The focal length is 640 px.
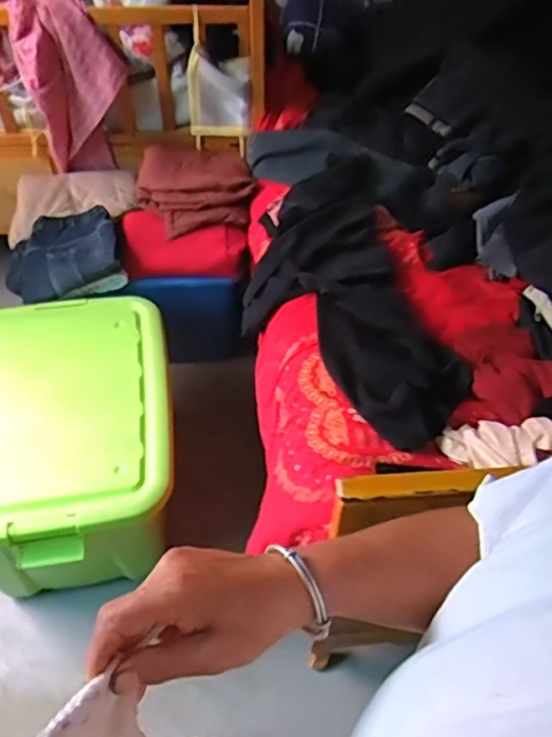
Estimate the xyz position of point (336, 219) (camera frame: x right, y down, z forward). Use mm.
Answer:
(140, -342, 1449)

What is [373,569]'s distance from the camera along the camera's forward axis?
40.9 centimetres

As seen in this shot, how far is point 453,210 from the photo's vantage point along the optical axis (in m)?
1.477

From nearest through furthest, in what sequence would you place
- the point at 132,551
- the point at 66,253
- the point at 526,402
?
the point at 526,402 < the point at 132,551 < the point at 66,253

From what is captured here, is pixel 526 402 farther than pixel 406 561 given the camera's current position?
Yes

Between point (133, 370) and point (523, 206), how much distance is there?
92.0cm

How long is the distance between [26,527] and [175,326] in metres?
0.755

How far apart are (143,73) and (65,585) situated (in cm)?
127.2

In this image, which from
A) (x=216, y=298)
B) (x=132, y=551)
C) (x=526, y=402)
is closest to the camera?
(x=526, y=402)

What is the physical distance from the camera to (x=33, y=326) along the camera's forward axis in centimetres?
146.6

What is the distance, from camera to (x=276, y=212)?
5.035 ft

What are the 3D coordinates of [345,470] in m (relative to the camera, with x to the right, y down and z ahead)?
(0.111, 0.163, 1.022)

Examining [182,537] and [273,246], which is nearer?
[273,246]

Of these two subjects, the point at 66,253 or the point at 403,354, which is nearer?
the point at 403,354

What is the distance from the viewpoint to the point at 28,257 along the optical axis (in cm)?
159.5

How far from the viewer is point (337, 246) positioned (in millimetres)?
1403

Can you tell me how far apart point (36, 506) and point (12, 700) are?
0.463 metres

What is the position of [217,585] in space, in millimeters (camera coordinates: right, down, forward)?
(-33, 123, 364)

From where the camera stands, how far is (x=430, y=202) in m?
1.519

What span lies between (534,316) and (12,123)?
1450 mm

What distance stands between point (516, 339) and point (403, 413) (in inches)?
13.26

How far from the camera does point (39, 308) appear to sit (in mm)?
1504

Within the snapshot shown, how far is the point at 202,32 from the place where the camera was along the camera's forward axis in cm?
158.1
